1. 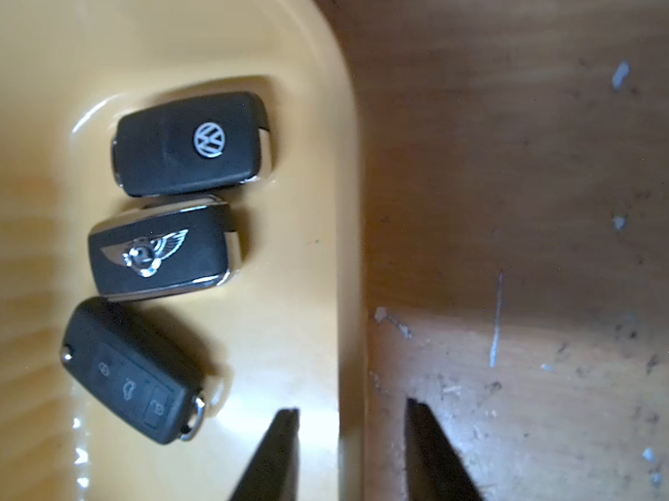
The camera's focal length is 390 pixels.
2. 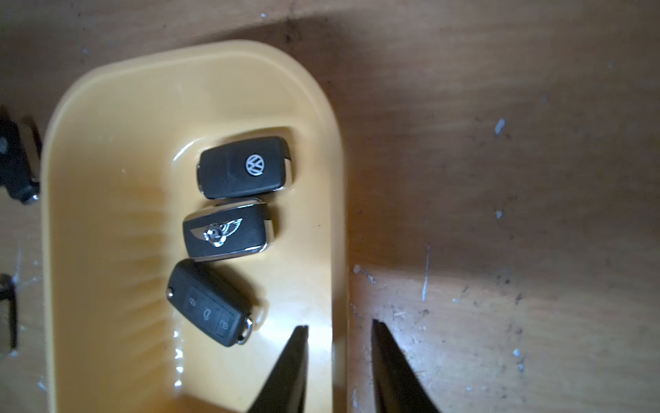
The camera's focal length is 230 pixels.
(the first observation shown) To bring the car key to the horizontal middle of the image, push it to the right.
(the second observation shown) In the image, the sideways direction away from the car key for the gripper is right.
